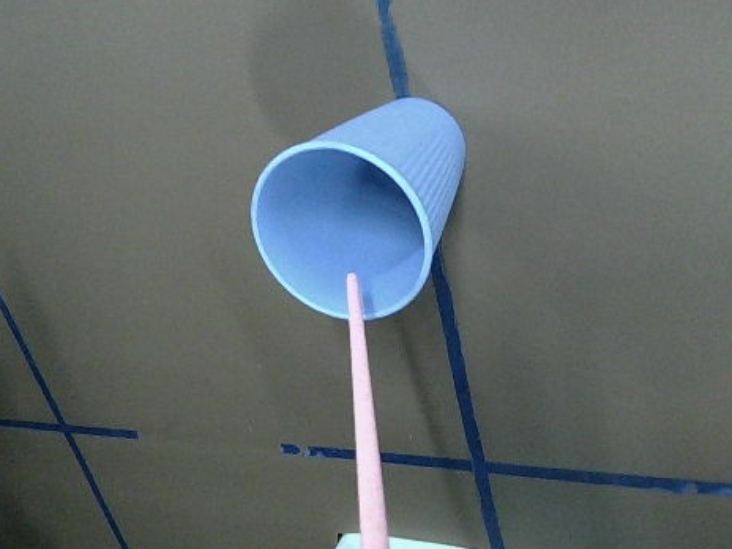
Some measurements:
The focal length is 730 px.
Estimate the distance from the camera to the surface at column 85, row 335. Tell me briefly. 0.583 m or so.
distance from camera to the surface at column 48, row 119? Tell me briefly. Estimated at 0.486 m.
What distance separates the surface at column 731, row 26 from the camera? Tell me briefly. 0.320 m from the camera.
